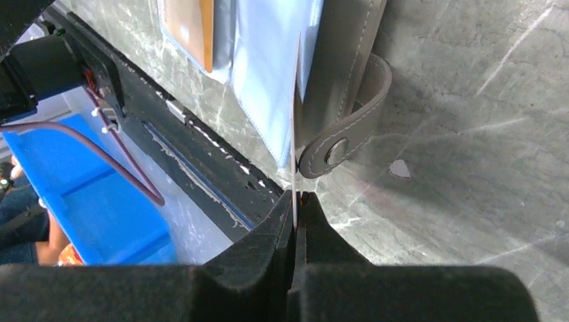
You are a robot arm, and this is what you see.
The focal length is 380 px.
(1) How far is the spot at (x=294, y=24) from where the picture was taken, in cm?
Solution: Approximately 14 cm.
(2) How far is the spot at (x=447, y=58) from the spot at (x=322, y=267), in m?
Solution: About 0.10 m, straight-line.
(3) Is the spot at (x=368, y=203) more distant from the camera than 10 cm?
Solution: yes
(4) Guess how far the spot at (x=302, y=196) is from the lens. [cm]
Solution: 13 cm or so.
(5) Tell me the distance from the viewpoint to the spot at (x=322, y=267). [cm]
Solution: Approximately 3 cm.
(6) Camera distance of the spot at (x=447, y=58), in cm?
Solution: It's roughly 11 cm from the lens.
